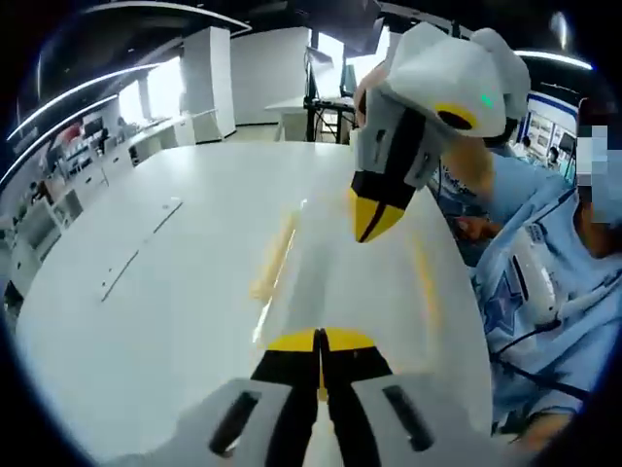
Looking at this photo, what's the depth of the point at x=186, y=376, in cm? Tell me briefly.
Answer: Measured from the camera, the point at x=186, y=376 is 14.2 cm away.
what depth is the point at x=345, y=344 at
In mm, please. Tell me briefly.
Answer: The depth of the point at x=345, y=344 is 80 mm.
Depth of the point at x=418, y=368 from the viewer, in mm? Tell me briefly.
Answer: In this image, the depth of the point at x=418, y=368 is roughly 158 mm.
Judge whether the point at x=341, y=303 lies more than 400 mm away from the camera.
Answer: no
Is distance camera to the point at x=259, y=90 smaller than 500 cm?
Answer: yes
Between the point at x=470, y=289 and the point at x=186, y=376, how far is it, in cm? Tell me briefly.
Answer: A string stretched from the point at x=186, y=376 to the point at x=470, y=289 would measure 37.7 cm.
